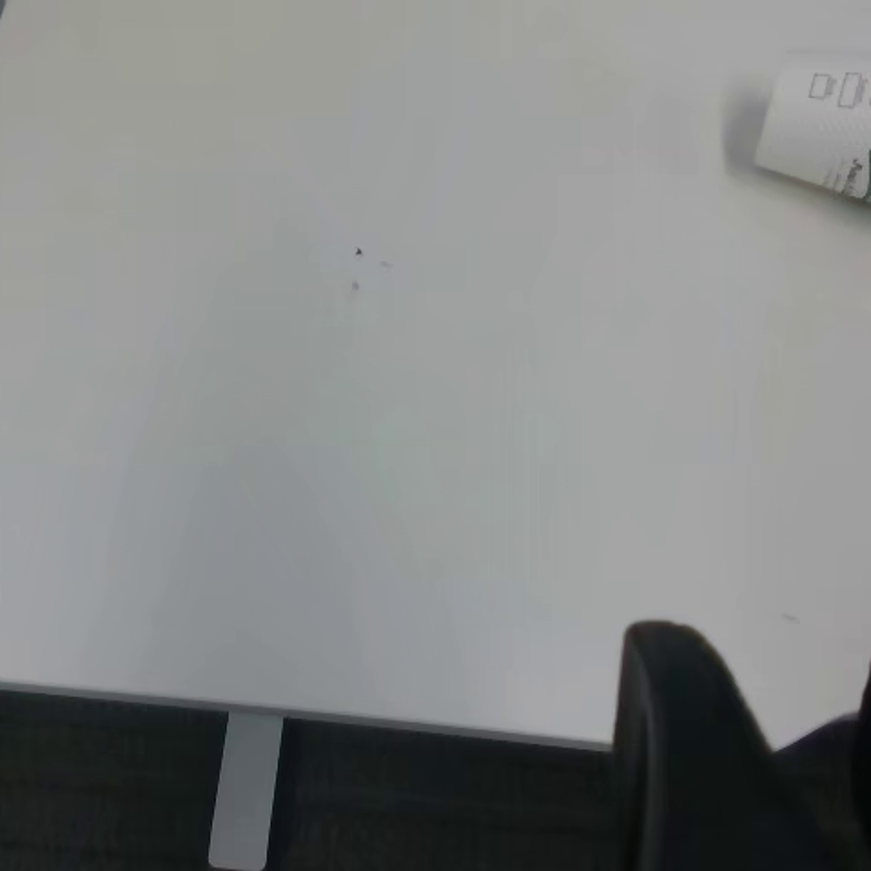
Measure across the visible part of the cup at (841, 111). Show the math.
Actual span ≈ 6.6 cm
Edges: (841, 55), (841, 195)
Span in the image = 195 − 55 = 140 px
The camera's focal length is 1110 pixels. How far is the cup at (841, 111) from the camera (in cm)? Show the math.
Depth = focal length × actual span ÷ span in the image = 1110 × 6.6 ÷ 140 = 52.3 cm
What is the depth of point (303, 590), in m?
0.474
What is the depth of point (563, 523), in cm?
49.1
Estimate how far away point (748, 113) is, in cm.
60.3
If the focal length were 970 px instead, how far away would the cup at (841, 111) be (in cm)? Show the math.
Depth = focal length × actual span ÷ span in the image = 970 × 6.6 ÷ 140 = 45.7 cm
